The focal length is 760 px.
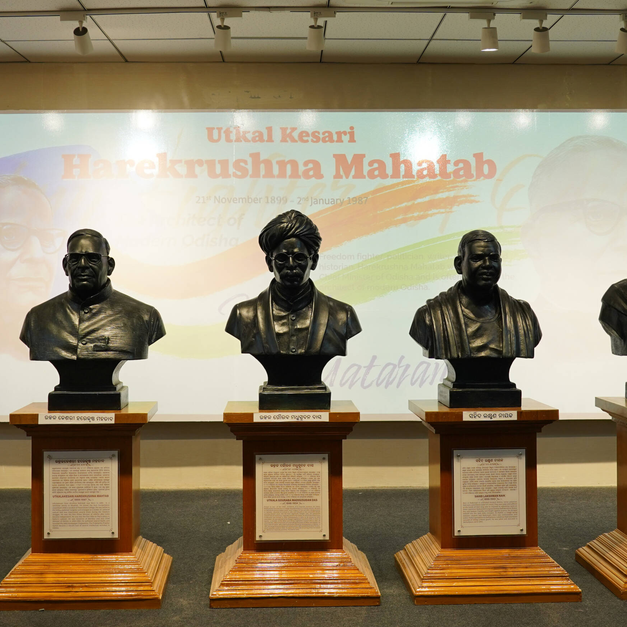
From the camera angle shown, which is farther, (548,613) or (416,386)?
(416,386)

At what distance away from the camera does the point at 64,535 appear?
3333 millimetres

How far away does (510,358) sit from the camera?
11.5ft

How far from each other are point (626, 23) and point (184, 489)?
13.3 ft

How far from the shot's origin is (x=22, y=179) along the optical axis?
5.07 meters

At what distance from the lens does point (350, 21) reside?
4.55m

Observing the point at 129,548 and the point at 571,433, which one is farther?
the point at 571,433

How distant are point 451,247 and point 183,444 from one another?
229cm

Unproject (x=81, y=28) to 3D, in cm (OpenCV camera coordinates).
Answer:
(-136, -168, 436)

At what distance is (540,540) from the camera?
4.19m

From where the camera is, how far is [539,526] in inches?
177

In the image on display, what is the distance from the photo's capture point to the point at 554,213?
17.4ft

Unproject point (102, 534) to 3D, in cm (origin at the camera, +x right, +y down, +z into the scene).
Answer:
(-92, 97, 334)

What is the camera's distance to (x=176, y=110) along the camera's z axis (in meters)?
5.16

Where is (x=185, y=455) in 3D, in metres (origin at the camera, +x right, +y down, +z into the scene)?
(-0.88, 0.97, 5.27)

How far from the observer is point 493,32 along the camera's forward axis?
4.44m

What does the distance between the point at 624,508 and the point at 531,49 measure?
2.89m

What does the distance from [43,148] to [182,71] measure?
3.58ft

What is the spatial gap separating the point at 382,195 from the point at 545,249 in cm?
118

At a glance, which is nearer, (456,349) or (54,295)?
(456,349)

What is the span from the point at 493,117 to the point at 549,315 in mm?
1412
